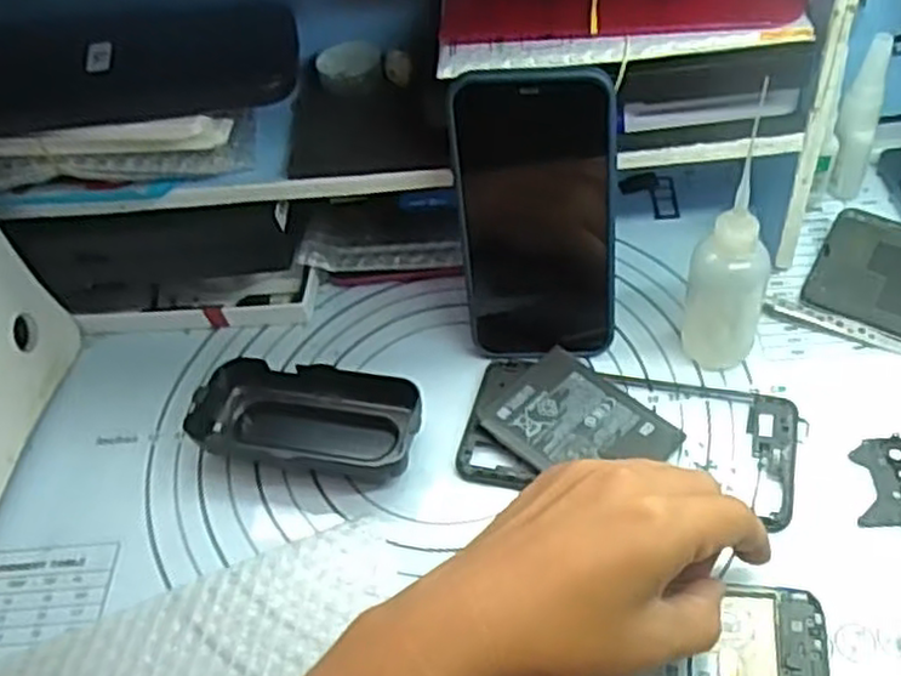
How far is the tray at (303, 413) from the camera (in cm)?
42.0
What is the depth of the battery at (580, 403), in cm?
41.5
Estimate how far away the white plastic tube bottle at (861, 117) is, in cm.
48.4
